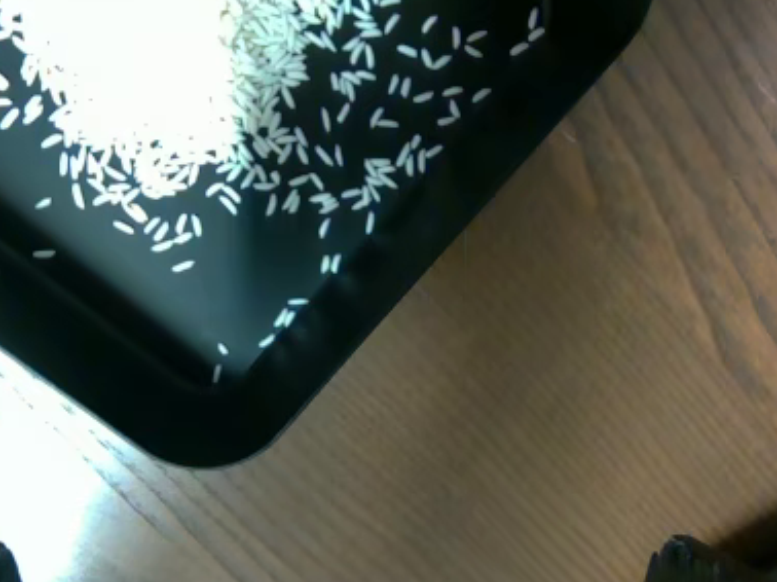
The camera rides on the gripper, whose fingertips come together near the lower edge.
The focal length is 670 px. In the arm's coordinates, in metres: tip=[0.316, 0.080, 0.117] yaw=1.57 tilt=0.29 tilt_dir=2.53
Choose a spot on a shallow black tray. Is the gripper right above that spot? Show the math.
Shallow black tray: at (114, 328)
Going straight down, the gripper lands at: (272, 373)
Gap right in the picture ≈ -0.047 m
Gap up in the picture ≈ 0.012 m
Picture right, in the arm's axes = (cos(yaw), sin(yaw)) = (cos(1.57), sin(1.57)) = (0.001, 1.000)
Picture up, in the arm's axes = (-sin(yaw), cos(yaw)) = (-1.000, 0.001)
Move = gap right × picture right + gap up × picture up = -0.047 × (0.001, 1.000) + 0.012 × (-1.000, 0.001) = (-0.012, -0.047) m
New position = tip + move = (0.316, 0.080) + (-0.012, -0.047) = (0.304, 0.033) m
Distance to move = √((-0.012)² + (-0.047)²) = 0.049 m
Lined up (within 0.02 m)? 0.049 ≥ 0.02, so no
